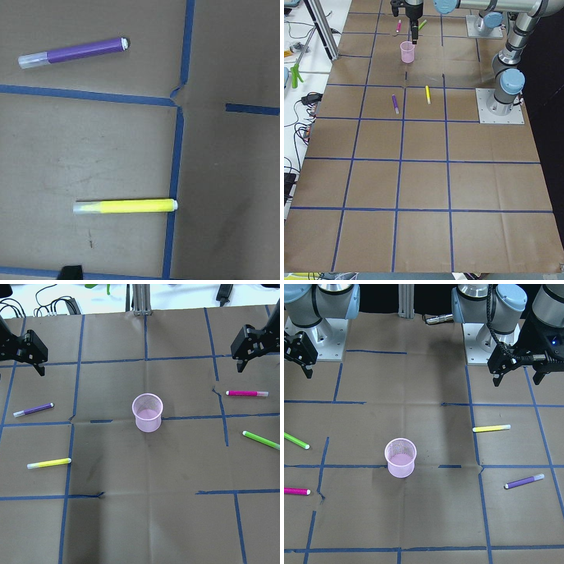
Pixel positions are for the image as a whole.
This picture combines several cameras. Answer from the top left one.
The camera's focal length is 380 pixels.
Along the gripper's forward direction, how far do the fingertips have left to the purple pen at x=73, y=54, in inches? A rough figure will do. It's 12 in.
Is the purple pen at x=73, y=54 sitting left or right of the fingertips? left
